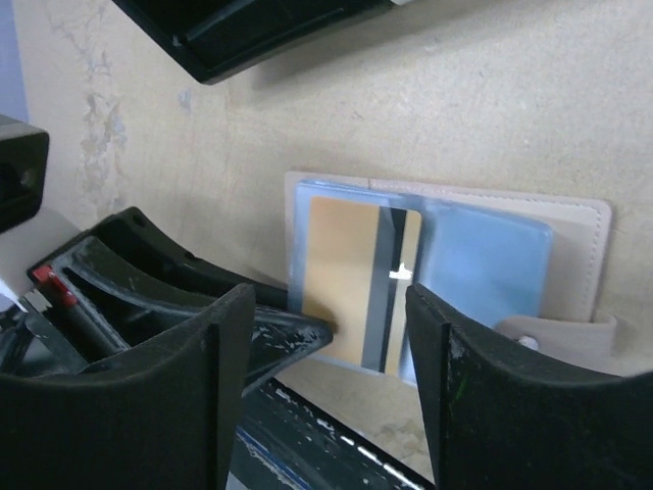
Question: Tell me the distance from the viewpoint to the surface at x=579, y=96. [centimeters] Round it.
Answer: about 14 cm

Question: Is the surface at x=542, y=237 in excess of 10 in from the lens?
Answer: nope

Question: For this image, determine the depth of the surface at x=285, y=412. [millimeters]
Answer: about 281 mm

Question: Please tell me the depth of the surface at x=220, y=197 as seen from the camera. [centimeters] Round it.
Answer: about 28 cm

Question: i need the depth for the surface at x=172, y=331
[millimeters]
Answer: about 98 mm

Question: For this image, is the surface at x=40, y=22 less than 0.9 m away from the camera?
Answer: yep

